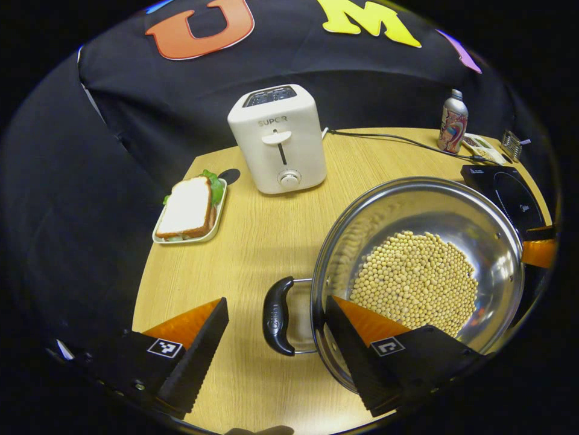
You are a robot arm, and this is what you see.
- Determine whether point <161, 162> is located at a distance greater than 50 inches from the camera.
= no
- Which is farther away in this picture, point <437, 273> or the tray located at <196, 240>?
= tray located at <196, 240>
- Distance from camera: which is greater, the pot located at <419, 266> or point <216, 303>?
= pot located at <419, 266>
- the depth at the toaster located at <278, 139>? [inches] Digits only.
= 8.5
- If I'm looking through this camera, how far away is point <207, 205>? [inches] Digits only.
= 11.1
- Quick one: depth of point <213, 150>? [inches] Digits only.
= 20.4
